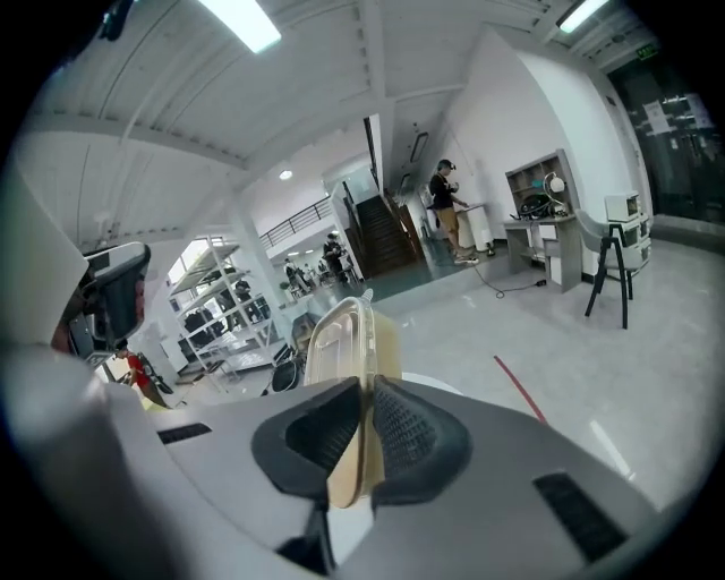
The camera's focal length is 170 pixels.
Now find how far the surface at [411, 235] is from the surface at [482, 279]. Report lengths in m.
The segment joining the surface at [482, 279] and the surface at [411, 235] has a length of 2.3 m.
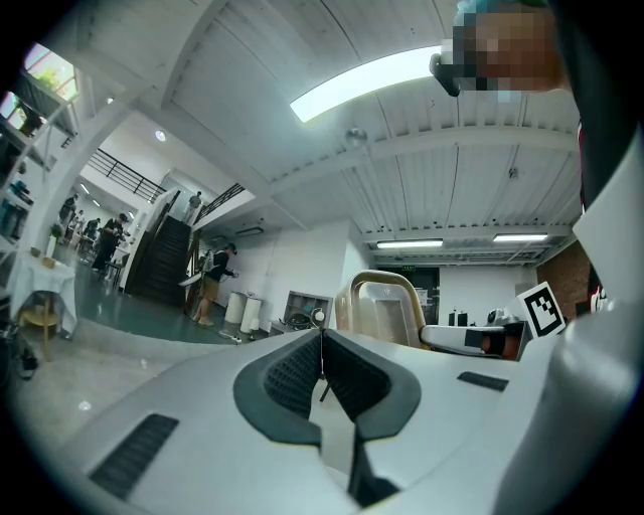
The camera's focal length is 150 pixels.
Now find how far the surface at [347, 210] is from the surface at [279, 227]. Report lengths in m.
The segment joining the surface at [279, 227] and the surface at [347, 210] has a length of 2.2 m.
